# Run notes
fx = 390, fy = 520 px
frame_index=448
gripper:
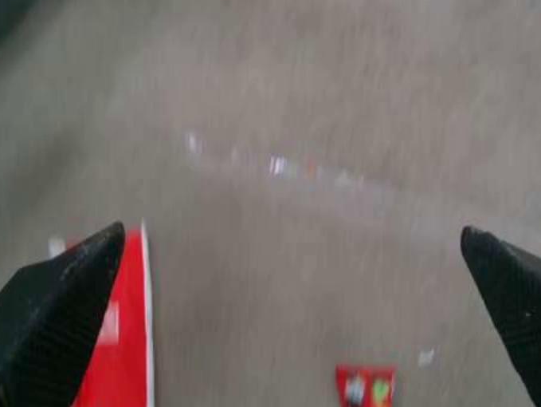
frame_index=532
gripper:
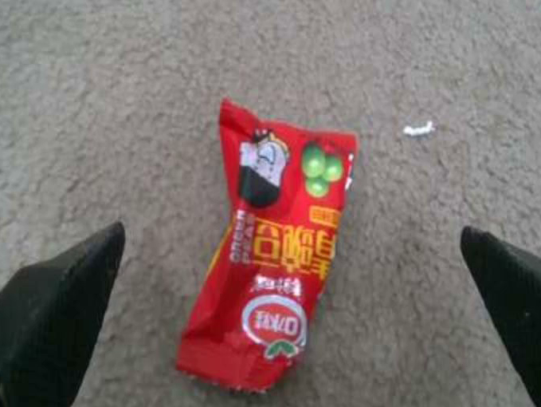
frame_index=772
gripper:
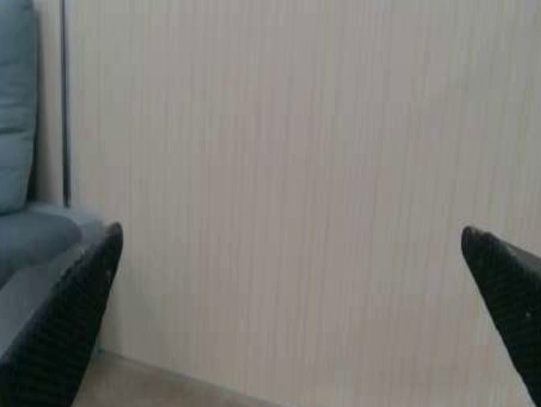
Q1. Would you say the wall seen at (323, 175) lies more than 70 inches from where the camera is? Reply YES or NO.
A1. NO

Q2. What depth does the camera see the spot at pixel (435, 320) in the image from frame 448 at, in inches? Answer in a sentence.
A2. The camera is 13.8 inches from the spot at pixel (435, 320) in the image from frame 448.

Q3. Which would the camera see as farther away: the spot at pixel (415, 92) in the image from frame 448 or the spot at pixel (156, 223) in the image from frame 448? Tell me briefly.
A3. the spot at pixel (415, 92) in the image from frame 448

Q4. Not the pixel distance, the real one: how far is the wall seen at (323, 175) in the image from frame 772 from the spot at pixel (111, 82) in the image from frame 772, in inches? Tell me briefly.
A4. Straight line: 21.0 inches.

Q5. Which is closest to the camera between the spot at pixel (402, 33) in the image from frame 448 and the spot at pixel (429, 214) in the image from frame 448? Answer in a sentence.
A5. The spot at pixel (429, 214) in the image from frame 448 is in front.

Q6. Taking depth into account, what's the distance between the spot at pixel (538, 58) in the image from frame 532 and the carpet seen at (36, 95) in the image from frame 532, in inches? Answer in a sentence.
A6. I get 8.6 inches.

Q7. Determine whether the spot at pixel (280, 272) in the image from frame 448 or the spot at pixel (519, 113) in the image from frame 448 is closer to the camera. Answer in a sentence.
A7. The spot at pixel (280, 272) in the image from frame 448 is nearer.

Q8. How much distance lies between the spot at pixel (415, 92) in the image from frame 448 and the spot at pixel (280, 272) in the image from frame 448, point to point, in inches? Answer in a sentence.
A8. That's roughly 9.7 inches.

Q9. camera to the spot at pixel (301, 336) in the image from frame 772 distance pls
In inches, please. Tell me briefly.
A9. 34.4 inches or so.

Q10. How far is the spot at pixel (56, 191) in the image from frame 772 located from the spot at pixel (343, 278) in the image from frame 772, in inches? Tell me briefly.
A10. approx 29.7 inches

